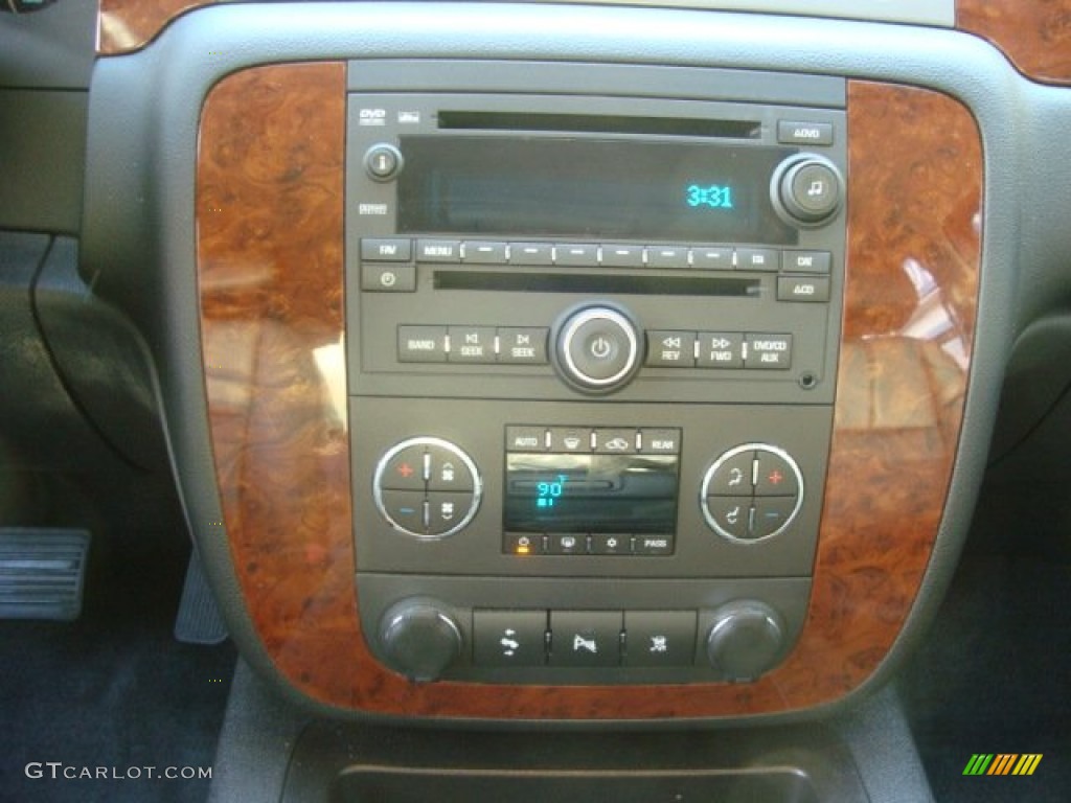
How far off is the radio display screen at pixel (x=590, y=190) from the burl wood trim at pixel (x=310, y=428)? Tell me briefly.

Somewhere around 5.7 in.

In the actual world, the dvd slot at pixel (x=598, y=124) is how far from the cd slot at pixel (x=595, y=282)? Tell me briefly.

Estimated: 2.4 in.

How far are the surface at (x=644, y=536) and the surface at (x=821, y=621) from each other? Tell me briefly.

~3.5 in

